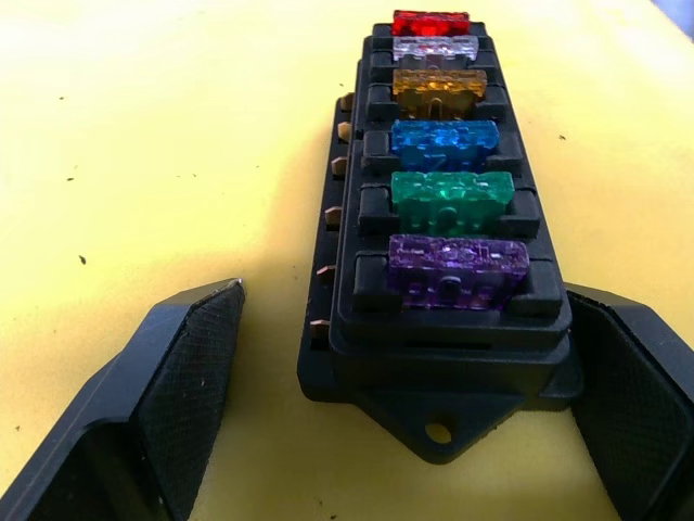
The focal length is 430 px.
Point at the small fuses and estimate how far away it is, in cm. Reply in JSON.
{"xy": [445, 163], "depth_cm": 9.7}
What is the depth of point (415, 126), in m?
0.10
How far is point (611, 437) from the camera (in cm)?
7.4
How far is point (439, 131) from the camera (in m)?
0.10
